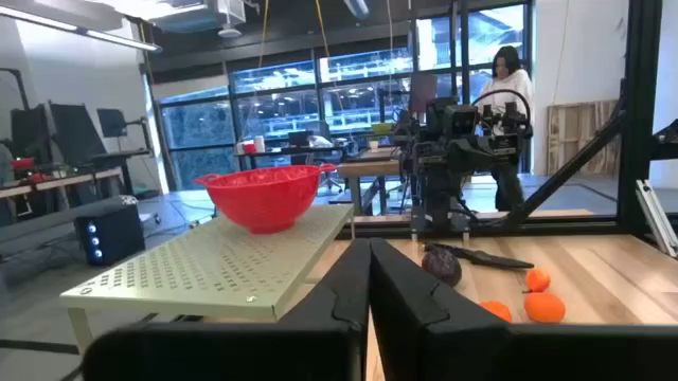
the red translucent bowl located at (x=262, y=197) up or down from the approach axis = down
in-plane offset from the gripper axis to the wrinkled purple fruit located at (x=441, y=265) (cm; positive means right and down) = (+13.5, +21.6)
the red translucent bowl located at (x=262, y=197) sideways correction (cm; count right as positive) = -9.6
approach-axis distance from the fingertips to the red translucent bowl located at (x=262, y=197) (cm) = 25.0
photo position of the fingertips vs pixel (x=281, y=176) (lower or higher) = lower
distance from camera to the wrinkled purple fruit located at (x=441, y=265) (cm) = 50.4
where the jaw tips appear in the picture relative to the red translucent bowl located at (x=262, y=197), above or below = below
